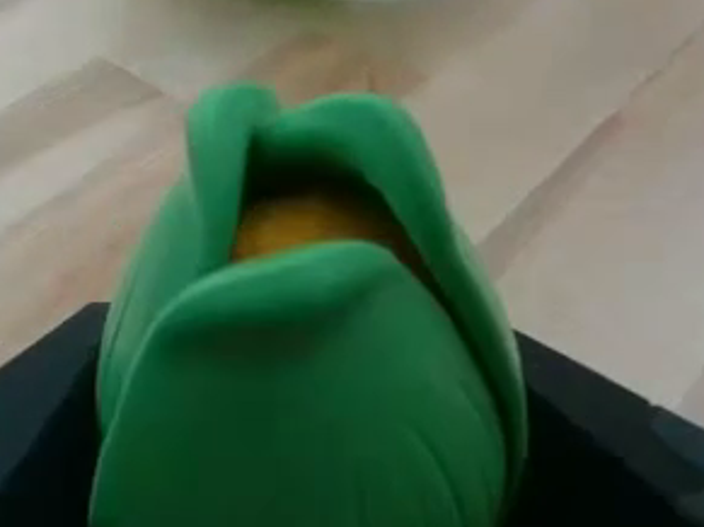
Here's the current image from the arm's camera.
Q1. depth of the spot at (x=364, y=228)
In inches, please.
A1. 3.2 inches

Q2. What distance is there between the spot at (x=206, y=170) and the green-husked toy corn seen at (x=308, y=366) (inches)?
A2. 0.9 inches

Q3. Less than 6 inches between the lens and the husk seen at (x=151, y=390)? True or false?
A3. True

